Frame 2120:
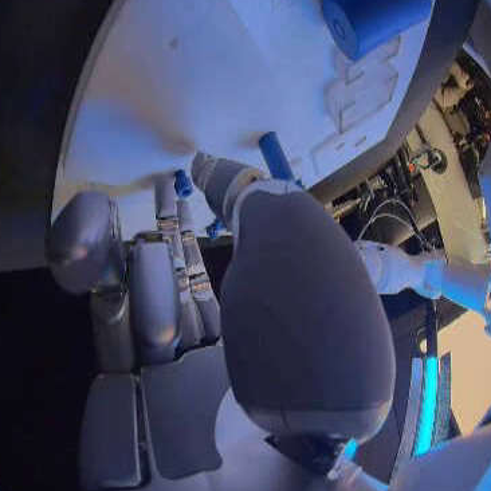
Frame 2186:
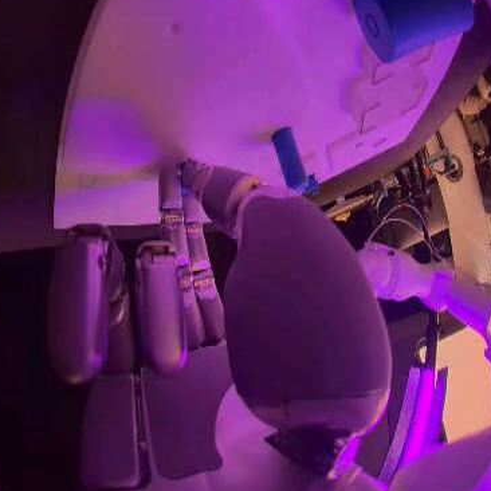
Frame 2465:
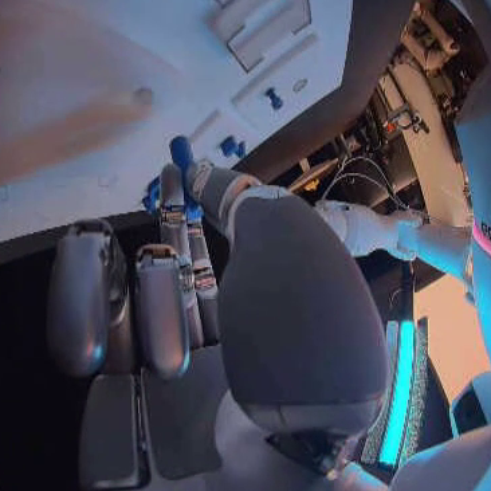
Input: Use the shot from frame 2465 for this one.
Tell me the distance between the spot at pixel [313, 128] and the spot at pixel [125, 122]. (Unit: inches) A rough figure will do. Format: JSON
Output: {"estimate_in": 17}
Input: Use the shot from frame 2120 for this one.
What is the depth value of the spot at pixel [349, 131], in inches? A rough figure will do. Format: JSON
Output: {"estimate_in": 7}
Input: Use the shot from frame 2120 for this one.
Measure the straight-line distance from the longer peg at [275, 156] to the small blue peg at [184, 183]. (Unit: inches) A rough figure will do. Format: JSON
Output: {"estimate_in": 3}
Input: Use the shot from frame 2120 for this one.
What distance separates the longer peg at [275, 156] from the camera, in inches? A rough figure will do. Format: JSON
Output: {"estimate_in": 5}
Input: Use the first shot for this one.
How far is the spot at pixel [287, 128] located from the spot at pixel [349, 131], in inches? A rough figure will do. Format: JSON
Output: {"estimate_in": 4}
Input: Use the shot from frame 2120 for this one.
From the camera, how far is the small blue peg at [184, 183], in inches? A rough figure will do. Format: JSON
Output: {"estimate_in": 5}
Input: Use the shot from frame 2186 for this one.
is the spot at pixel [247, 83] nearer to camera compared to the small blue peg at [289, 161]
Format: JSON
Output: {"estimate": true}
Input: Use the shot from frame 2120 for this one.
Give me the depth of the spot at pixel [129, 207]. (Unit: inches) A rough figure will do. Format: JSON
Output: {"estimate_in": 6}
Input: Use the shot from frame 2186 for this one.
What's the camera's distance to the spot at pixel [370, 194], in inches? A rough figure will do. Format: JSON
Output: {"estimate_in": 53}
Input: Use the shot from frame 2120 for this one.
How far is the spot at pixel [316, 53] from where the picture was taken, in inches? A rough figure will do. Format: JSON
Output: {"estimate_in": 3}
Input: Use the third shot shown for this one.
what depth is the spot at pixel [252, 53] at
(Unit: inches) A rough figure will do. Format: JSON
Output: {"estimate_in": 4}
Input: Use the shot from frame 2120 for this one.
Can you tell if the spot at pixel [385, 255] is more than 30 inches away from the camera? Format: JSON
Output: {"estimate": false}
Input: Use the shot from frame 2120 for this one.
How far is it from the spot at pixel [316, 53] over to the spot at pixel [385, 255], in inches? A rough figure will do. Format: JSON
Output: {"estimate_in": 17}
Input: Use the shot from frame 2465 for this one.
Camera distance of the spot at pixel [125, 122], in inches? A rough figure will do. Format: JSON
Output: {"estimate_in": 5}
